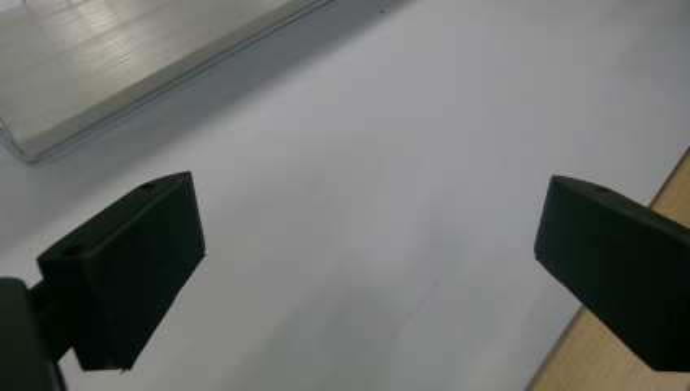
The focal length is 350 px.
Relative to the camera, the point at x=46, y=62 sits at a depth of 22 centimeters.
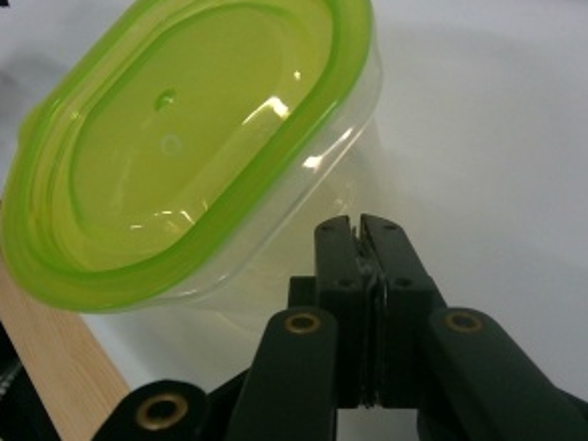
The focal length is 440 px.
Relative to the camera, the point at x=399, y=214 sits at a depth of 14 centimeters.
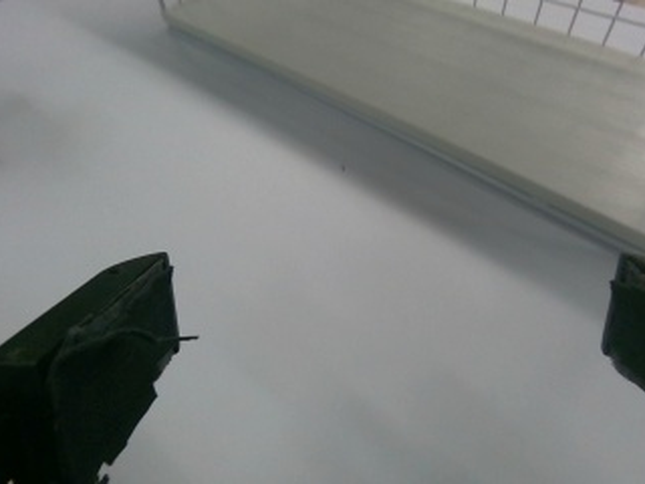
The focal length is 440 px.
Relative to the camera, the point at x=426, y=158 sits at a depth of 25 centimeters.
